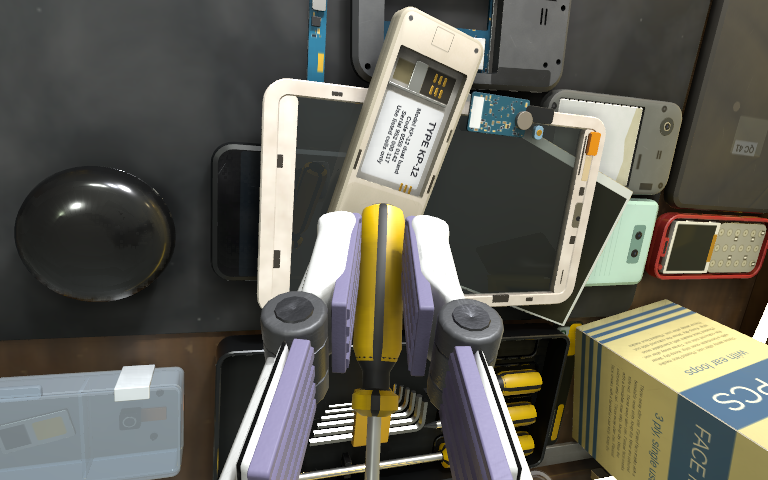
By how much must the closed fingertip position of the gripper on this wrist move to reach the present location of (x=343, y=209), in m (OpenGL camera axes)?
(-0.018, 0.024, -0.071)

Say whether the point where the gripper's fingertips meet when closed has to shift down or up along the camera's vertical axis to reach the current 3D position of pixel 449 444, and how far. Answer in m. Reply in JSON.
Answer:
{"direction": "down", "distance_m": 0.034}

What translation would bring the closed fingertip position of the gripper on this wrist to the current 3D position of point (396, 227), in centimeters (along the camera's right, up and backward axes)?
(0.5, 1.4, -1.4)

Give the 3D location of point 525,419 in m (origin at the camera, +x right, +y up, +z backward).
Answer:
(0.093, -0.118, -0.297)

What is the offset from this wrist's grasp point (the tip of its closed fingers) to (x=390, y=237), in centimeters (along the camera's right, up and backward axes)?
(0.3, 1.1, -1.2)

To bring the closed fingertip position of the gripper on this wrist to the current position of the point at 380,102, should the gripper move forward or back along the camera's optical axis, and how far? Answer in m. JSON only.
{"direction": "forward", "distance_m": 0.062}

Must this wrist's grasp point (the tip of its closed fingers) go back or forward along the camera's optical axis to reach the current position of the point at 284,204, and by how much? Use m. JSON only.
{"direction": "forward", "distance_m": 0.073}

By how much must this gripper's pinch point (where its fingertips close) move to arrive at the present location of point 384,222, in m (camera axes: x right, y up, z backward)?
(0.001, 0.016, -0.014)

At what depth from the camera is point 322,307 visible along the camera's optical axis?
0.102 meters

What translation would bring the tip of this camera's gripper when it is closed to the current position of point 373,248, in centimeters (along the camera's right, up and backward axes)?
(-0.3, 0.7, -1.1)

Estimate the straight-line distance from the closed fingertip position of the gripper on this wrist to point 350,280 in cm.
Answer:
2.3

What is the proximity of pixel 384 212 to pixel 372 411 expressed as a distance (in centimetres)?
6.2

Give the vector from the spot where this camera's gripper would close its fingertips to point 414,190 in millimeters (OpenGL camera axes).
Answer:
(16, 34, -84)

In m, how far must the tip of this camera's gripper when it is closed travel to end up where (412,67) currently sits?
0.109

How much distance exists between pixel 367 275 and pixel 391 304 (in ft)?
0.039

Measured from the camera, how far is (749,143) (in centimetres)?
30.5

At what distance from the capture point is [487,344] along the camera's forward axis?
0.318 ft

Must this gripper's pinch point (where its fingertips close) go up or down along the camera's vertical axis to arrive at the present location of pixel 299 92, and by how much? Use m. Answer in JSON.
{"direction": "up", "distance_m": 0.074}

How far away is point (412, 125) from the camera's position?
0.688 feet
